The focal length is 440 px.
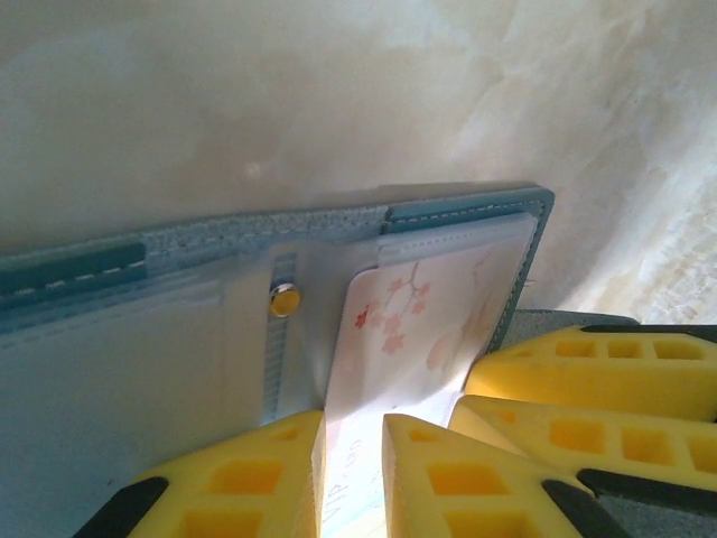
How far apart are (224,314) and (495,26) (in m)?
0.068

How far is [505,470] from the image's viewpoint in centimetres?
6.7

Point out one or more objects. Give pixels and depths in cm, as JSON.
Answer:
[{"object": "small brass snap stud", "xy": [286, 298], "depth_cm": 7.5}]

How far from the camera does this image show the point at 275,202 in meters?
0.070

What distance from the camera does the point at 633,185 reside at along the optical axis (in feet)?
0.483

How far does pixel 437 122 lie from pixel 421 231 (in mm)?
21

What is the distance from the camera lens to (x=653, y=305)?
0.804 ft

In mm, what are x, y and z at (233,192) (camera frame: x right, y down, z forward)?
(-17, -12, 65)

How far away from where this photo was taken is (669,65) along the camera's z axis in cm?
12.0

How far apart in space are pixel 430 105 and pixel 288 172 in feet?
0.097

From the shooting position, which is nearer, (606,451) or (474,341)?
(606,451)

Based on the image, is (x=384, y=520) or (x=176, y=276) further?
(x=384, y=520)

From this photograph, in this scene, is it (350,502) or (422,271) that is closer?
(422,271)

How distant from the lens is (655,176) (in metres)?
0.154

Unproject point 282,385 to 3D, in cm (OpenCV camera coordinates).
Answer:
(-1.3, 2.2, 8.5)

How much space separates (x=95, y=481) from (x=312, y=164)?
0.061 m

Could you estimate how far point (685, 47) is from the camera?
0.392 ft

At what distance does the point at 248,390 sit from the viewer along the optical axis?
0.080m
